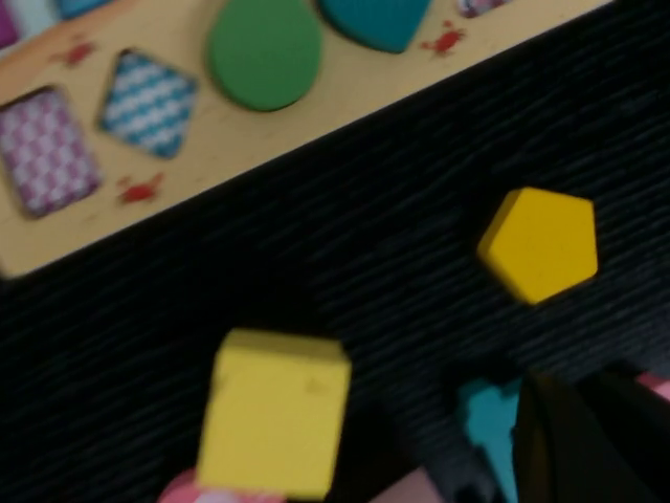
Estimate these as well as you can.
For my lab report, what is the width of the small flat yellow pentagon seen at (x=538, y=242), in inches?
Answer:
Looks like 1.4 in.
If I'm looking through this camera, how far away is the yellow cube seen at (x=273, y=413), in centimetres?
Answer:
18.7 cm, roughly.
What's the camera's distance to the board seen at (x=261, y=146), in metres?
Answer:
I'd say 0.225 m.
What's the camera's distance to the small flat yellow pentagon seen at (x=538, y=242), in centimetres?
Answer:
20.2 cm, roughly.
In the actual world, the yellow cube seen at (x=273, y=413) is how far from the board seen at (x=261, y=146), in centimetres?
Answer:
They're about 9.3 cm apart.
